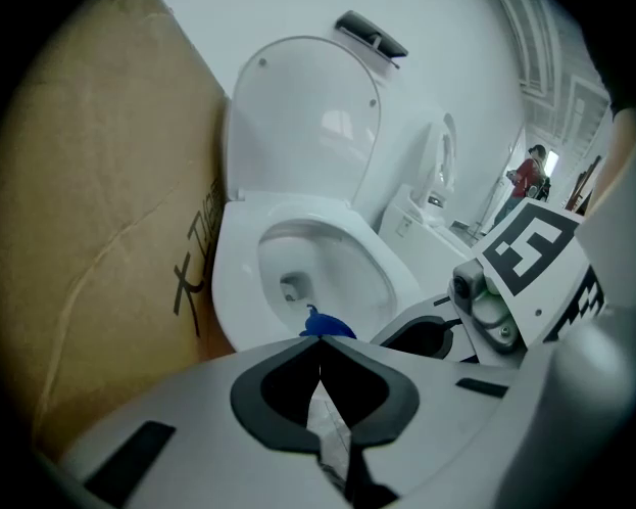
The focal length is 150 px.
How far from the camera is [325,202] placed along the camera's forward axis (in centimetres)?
41.6

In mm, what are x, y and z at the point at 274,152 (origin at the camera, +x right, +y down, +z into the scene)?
(-100, -233, 311)

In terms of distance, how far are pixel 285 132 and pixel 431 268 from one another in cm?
83.2

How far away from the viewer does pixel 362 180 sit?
0.424 metres

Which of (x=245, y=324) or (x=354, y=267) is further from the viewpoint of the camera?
(x=354, y=267)

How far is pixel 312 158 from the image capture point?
0.353 metres

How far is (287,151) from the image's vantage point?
32.2 cm

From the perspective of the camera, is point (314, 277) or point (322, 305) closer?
point (322, 305)

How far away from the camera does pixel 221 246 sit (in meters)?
0.221

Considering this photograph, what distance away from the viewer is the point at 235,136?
0.832ft

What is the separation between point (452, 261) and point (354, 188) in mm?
591

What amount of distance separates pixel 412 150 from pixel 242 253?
103.7cm

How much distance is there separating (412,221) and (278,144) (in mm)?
716

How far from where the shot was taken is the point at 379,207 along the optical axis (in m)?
0.943

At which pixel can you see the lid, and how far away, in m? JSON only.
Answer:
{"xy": [300, 127], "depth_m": 0.299}

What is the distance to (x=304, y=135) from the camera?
31.2 centimetres

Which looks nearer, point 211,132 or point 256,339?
point 256,339

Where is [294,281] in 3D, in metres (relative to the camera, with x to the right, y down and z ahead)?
(-0.082, 0.094, 0.529)
